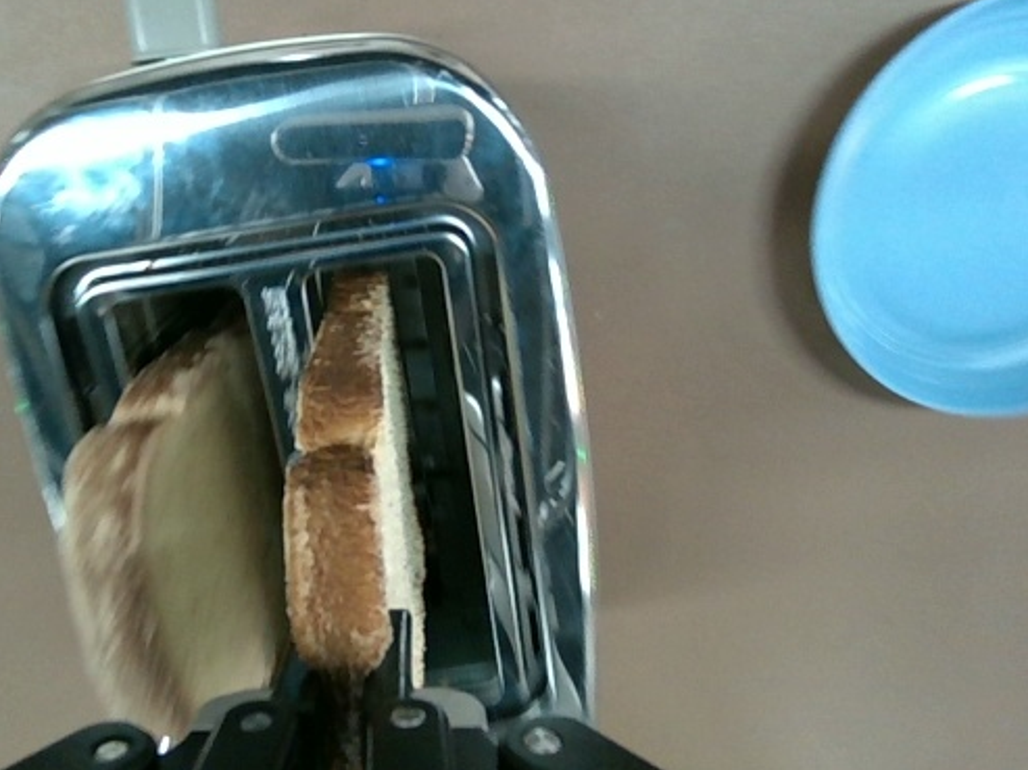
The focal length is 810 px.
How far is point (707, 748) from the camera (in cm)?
48.2
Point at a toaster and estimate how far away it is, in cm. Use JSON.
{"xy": [211, 176], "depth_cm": 19.8}
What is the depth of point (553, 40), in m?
0.360
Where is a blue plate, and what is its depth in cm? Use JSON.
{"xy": [937, 232], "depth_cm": 37.9}
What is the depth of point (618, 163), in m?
0.376
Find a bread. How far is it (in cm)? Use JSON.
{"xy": [174, 487], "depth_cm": 19.7}
